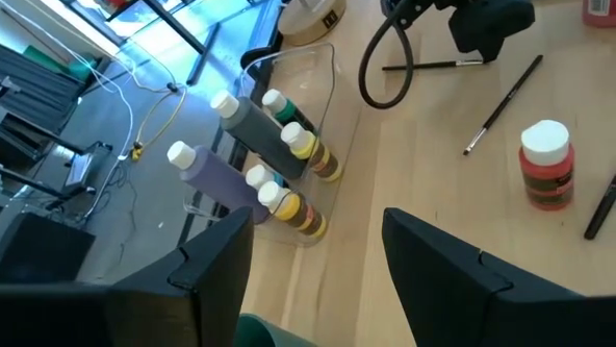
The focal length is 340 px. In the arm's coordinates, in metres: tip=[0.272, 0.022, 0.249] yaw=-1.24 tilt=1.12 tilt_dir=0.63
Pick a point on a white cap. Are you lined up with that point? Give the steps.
White cap: at (545, 138)
Spot straight below the gripper: below the picture
Offset right in the picture ≈ 0.107 m
Offset up in the picture ≈ 0.107 m
Picture right, in the arm's axes = (cos(yaw), sin(yaw)) = (cos(-1.24), sin(-1.24)) = (0.325, -0.946)
Picture up, in the arm's axes = (-sin(yaw), cos(yaw)) = (0.946, 0.325)
Move = offset right × picture right + offset up × picture up = 0.107 × (0.325, -0.946) + 0.107 × (0.946, 0.325) = (0.136, -0.066) m
Target = tip + move = (0.272, 0.022) + (0.136, -0.066) = (0.408, -0.044) m
Distance to move = √(0.136² + (-0.066)²) = 0.151 m
Lined up (within 0.02 m)? 0.151 ≥ 0.02, so no
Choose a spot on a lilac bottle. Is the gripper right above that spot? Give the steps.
Lilac bottle: at (207, 174)
Spot straight below the gripper: below the picture
Offset right in the picture ≈ -0.207 m
Offset up in the picture ≈ 0.189 m
Picture right, in the arm's axes = (cos(yaw), sin(yaw)) = (cos(-1.24), sin(-1.24)) = (0.325, -0.946)
Picture up, in the arm's axes = (-sin(yaw), cos(yaw)) = (0.946, 0.325)
Move = offset right × picture right + offset up × picture up = -0.207 × (0.325, -0.946) + 0.189 × (0.946, 0.325) = (0.112, 0.257) m
Target = tip + move = (0.272, 0.022) + (0.112, 0.257) = (0.384, 0.279) m
Distance to move = √(0.112² + 0.257²) = 0.280 m
Lined up (within 0.02 m)? 0.280 ≥ 0.02, so no
